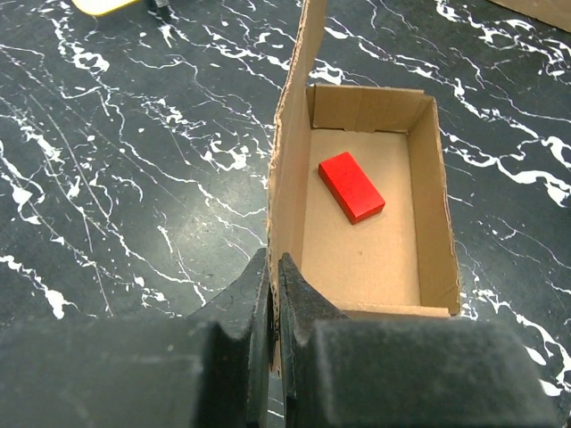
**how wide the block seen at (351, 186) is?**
About 0.031 metres.

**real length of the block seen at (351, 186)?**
Approximately 0.058 metres.

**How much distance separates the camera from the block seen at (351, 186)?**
0.281 metres.

